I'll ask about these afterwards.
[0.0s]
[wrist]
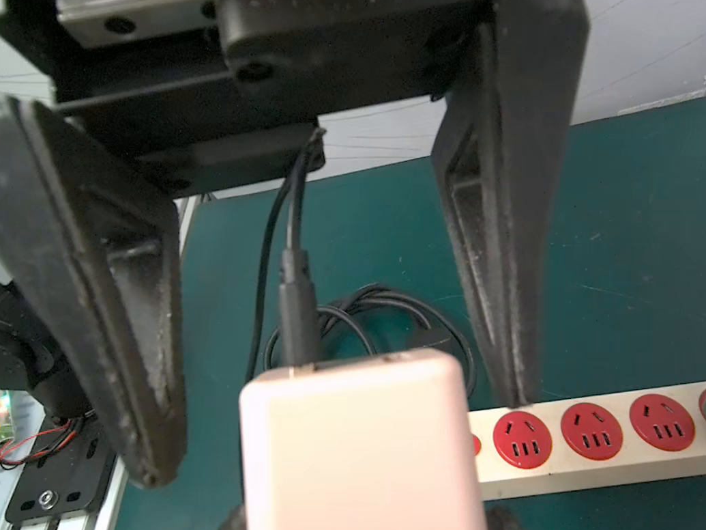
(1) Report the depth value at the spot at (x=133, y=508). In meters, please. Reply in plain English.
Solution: The spot at (x=133, y=508) appears at a camera distance of 0.341 meters.
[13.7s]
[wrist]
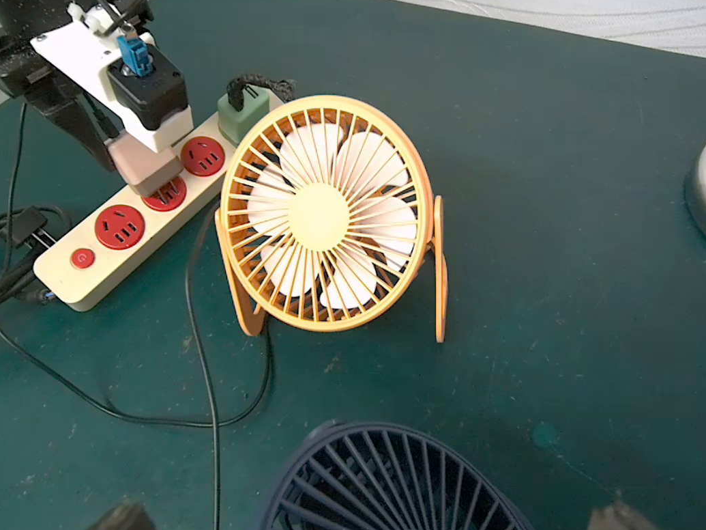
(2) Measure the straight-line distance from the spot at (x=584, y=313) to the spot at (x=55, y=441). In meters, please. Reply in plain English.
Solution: The spot at (x=584, y=313) and the spot at (x=55, y=441) are 0.377 meters apart.
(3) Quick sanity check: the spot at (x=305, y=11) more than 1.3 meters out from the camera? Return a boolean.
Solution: False
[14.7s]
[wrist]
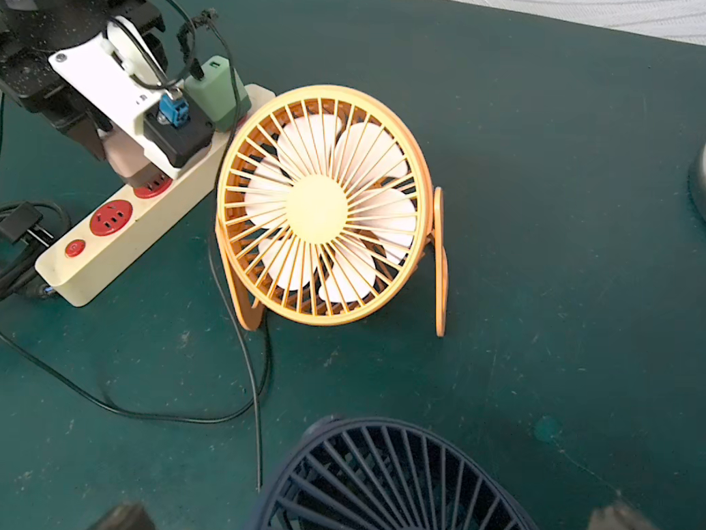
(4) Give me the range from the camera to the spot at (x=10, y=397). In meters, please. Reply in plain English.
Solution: Looking through the camera, the spot at (x=10, y=397) is about 0.345 meters away.
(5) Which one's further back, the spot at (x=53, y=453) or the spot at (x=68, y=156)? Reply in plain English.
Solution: Ranking the spot at (x=53, y=453) and the spot at (x=68, y=156) by depth, the farther comes out as the spot at (x=68, y=156).
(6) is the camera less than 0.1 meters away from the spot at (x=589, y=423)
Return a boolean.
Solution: False
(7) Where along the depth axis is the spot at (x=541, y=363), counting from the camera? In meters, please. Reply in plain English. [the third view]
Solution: The spot at (x=541, y=363) lies at roughly 0.292 meters from the camera.
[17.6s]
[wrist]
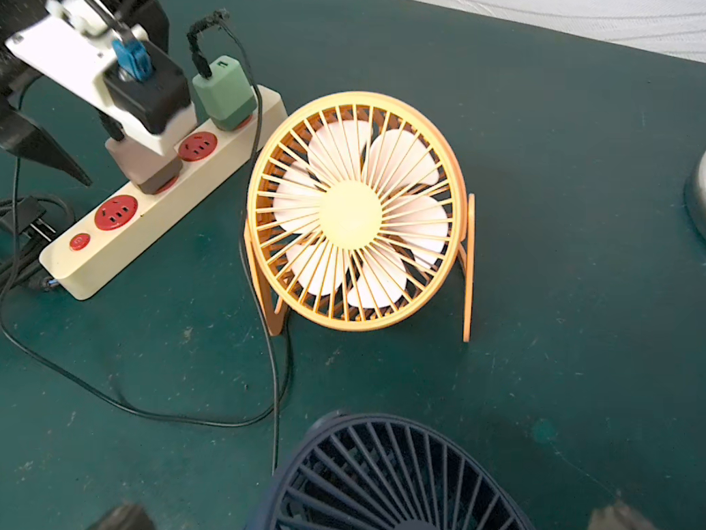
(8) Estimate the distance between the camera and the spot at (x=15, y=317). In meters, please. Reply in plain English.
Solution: The camera sees the spot at (x=15, y=317) at a depth of 0.389 meters.
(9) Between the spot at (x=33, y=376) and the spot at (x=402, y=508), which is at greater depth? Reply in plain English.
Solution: Of the pair the spot at (x=33, y=376) and the spot at (x=402, y=508), the one farther out is the spot at (x=33, y=376).
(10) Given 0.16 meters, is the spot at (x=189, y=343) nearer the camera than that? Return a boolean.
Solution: False
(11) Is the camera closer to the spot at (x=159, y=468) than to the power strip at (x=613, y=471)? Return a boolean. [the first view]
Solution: True
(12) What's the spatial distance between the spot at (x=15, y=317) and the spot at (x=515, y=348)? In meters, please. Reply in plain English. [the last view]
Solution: The distance from the spot at (x=15, y=317) to the spot at (x=515, y=348) is 0.402 meters.
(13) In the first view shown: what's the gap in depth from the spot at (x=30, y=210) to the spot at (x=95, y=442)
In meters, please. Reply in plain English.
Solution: The depth gap between the spot at (x=30, y=210) and the farther spot at (x=95, y=442) is 0.295 meters.
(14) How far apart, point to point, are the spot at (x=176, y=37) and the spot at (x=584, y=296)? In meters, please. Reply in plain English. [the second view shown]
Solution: The 3D distance between the spot at (x=176, y=37) and the spot at (x=584, y=296) comes to 0.635 meters.
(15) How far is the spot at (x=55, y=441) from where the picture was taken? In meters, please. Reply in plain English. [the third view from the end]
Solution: The picture puts the spot at (x=55, y=441) at a depth of 0.322 meters.
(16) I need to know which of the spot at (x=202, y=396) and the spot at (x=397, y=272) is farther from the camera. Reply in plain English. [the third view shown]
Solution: Between the spot at (x=202, y=396) and the spot at (x=397, y=272), the one lying at greater depth is the spot at (x=202, y=396).
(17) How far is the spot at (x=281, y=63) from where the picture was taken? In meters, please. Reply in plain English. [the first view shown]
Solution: The spot at (x=281, y=63) sits 0.097 meters from the camera.
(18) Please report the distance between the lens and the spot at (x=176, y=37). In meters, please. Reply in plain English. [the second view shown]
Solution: The camera sees the spot at (x=176, y=37) at a depth of 0.670 meters.
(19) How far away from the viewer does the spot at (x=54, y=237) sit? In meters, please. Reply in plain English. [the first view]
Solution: Looking through the camera, the spot at (x=54, y=237) is about 0.083 meters away.
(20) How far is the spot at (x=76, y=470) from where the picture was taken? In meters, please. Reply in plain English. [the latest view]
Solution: The spot at (x=76, y=470) sits 0.302 meters from the camera.
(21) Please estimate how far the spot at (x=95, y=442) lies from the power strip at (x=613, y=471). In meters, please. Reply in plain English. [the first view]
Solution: In the real scene, the spot at (x=95, y=442) and the power strip at (x=613, y=471) are separated by 0.388 meters, point to point.
